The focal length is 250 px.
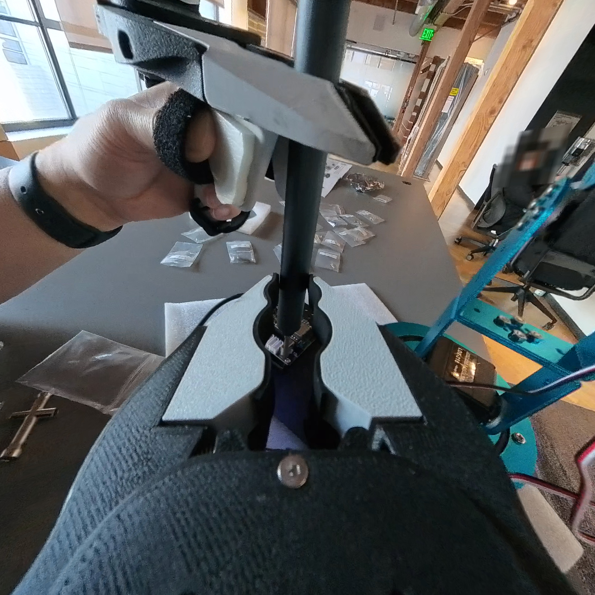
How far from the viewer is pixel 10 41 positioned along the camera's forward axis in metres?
2.40

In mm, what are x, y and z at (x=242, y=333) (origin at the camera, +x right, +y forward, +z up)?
(-20, 91, -13)

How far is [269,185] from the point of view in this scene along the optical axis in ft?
2.11

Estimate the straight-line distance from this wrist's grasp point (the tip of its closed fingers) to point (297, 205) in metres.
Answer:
0.05

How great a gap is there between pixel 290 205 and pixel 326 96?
43 millimetres

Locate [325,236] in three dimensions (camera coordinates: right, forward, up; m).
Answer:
(0.054, 0.485, 0.118)

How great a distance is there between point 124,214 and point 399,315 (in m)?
0.33

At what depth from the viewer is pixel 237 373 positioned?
0.249ft

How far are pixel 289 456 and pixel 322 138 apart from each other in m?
0.09

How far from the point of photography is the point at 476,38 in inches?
195.32

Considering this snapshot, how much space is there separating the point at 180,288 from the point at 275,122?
0.907 feet

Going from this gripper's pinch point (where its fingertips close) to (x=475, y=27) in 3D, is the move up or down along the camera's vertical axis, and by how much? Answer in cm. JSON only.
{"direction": "up", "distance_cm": 353.9}

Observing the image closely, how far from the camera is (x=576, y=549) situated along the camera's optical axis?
0.18 meters

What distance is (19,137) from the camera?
2.35 metres

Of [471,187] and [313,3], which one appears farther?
[471,187]

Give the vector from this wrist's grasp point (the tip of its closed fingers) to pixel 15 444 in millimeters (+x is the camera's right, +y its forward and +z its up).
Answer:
(-189, 16, -113)

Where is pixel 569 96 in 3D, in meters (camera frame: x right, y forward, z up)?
(3.829, 3.511, 2.823)

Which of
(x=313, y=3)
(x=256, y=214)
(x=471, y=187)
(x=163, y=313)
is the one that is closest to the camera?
(x=313, y=3)

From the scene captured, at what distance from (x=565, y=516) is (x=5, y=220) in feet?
6.57

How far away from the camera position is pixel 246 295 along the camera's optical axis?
0.11m

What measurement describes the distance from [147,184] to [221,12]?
7039 mm

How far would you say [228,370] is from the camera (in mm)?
77

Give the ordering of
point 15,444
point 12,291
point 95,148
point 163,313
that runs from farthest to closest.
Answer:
1. point 163,313
2. point 12,291
3. point 15,444
4. point 95,148

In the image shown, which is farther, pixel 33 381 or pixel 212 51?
pixel 33 381

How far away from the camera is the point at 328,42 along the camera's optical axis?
0.08 meters

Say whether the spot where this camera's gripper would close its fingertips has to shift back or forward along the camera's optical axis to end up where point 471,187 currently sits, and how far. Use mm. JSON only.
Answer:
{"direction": "forward", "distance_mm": 4781}

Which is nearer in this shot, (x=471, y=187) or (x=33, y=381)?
(x=33, y=381)
